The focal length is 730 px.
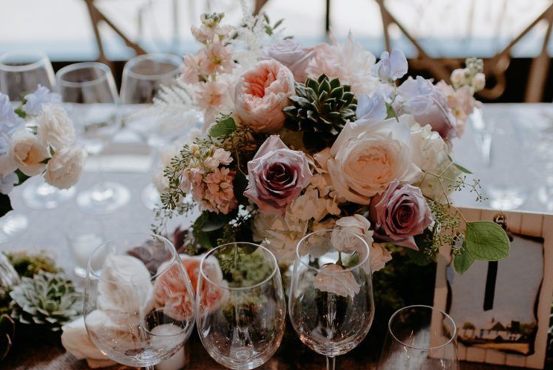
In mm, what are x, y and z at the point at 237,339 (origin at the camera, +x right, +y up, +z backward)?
(-48, -191, -889)

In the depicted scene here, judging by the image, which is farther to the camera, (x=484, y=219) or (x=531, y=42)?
(x=531, y=42)

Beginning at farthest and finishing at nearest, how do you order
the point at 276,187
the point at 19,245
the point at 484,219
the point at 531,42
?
the point at 531,42, the point at 19,245, the point at 484,219, the point at 276,187

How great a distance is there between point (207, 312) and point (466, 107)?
54 centimetres

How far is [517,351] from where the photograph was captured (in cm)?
108

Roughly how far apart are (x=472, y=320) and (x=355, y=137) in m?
0.37

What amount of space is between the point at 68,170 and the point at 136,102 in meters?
0.43

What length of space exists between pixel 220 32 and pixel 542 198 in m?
0.78

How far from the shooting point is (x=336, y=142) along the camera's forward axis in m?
0.93

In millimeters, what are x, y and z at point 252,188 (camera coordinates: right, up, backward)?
(-30, -4, -891)

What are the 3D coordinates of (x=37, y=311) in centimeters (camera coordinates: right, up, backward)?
(-38, -20, -115)

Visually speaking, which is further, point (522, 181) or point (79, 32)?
point (79, 32)

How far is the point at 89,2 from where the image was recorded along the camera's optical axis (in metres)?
2.05

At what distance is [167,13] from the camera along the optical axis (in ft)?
8.30

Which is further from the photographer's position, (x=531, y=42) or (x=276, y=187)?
(x=531, y=42)

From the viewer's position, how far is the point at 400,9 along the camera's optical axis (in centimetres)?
223

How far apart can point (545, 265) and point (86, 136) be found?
944 mm

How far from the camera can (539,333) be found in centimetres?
107

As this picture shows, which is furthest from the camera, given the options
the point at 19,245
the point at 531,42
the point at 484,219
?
the point at 531,42

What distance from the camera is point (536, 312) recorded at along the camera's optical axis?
106 centimetres

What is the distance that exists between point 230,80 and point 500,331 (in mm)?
546

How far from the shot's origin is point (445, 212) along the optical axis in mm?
957

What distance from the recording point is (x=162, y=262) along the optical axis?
3.13 ft
